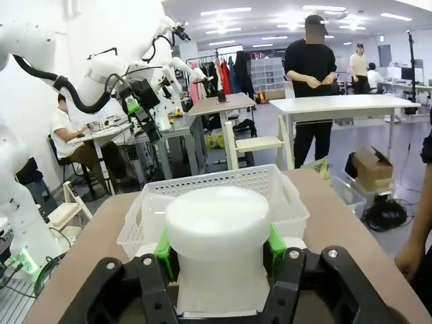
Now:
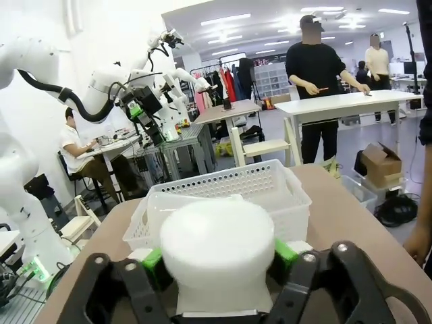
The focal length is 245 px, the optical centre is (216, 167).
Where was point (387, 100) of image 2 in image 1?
[382, 106]
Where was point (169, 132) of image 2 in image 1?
[161, 122]
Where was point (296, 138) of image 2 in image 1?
[289, 136]
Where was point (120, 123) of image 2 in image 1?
[112, 109]
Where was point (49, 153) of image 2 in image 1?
[39, 137]
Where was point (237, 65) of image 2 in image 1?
[234, 57]
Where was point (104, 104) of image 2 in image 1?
[101, 96]
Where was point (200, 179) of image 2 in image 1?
[195, 180]
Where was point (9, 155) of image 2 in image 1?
[0, 144]
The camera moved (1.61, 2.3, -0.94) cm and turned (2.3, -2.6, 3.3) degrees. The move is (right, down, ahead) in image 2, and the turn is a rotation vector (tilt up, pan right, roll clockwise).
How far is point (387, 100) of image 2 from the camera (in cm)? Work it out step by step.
In image 1: (382, 106)
Lens distortion: too large to triangulate
Depth by eye ~ 134.0 cm
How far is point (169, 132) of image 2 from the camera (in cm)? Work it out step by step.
In image 1: (161, 122)
Lens distortion: small
Corrected for the turn = (161, 122) rotated by (-2.3, 2.6, -3.3) degrees = (171, 135)
Shift in y = 135 - 132 = 3 px, too small to triangulate
Depth by eye ~ 236.7 cm
